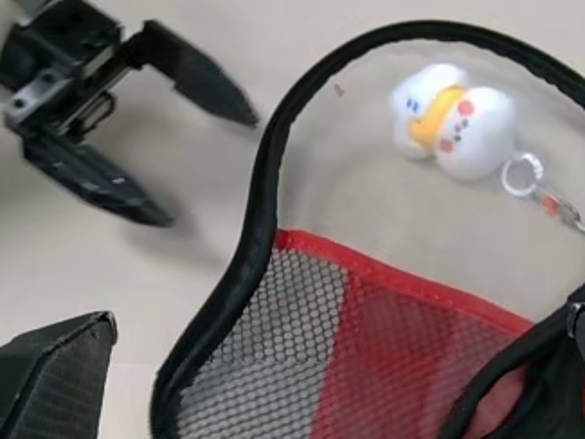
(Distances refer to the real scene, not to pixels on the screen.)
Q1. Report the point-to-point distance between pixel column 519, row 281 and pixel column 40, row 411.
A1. 276 millimetres.

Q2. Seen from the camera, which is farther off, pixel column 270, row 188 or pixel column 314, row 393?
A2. Pixel column 270, row 188.

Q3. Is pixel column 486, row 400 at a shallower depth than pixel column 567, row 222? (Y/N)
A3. Y.

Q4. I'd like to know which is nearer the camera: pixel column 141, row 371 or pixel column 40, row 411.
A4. Pixel column 40, row 411.

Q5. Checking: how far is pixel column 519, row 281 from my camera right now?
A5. 318 millimetres.

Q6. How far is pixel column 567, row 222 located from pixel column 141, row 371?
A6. 207 millimetres.

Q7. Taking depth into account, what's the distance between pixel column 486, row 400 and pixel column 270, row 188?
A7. 143 millimetres.

